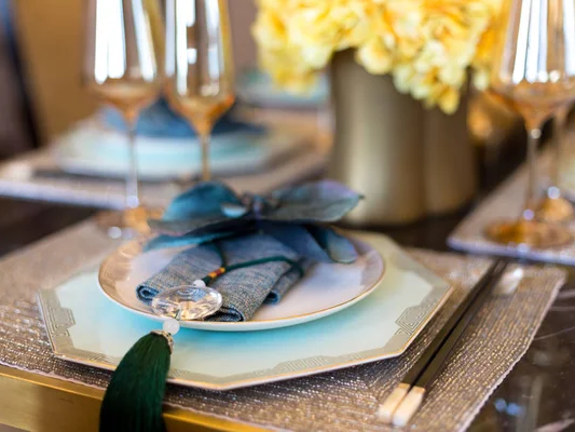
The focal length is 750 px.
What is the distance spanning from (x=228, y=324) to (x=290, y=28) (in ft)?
1.32

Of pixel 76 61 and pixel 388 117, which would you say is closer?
pixel 388 117

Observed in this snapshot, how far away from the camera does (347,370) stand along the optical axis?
53cm

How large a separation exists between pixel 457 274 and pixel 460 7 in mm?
272

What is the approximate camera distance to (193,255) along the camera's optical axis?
63 centimetres

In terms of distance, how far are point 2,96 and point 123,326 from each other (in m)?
2.29

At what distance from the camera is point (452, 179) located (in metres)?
0.93

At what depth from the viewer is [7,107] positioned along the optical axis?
8.64 ft

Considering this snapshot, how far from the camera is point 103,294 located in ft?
2.04

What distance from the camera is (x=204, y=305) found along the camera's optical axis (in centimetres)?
54

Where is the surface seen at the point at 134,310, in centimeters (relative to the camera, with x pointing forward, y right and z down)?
(54, -11, 7)

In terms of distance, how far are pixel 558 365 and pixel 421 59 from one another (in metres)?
0.36

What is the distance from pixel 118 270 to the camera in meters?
0.62

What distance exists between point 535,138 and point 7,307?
1.79ft

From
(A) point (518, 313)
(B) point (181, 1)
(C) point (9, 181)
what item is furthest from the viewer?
(C) point (9, 181)

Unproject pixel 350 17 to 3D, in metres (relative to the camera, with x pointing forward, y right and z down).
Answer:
(0.76, 0.06, -0.20)

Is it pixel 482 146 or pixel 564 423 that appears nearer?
pixel 564 423

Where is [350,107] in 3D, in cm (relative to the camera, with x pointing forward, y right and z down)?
(88, 7, -13)

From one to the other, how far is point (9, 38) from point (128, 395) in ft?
6.33

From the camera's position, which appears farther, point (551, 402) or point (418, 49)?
point (418, 49)

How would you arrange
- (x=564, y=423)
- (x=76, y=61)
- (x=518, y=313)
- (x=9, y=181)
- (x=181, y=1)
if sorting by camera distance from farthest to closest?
(x=76, y=61) → (x=9, y=181) → (x=181, y=1) → (x=518, y=313) → (x=564, y=423)

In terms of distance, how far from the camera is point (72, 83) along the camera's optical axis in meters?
2.91

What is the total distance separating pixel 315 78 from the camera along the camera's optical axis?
0.93 m
